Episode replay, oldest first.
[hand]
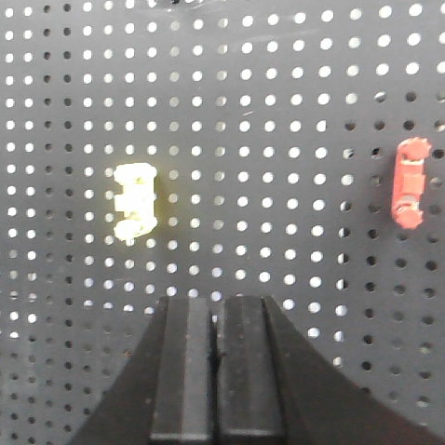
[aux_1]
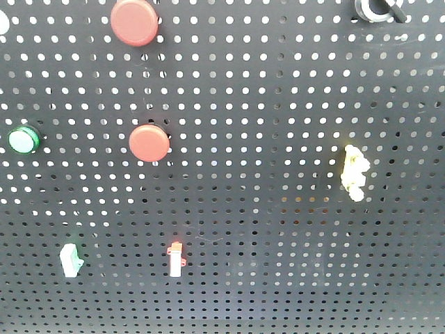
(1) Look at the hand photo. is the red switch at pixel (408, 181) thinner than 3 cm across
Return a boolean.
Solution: True
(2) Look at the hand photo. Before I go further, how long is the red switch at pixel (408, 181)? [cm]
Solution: 5.1 cm
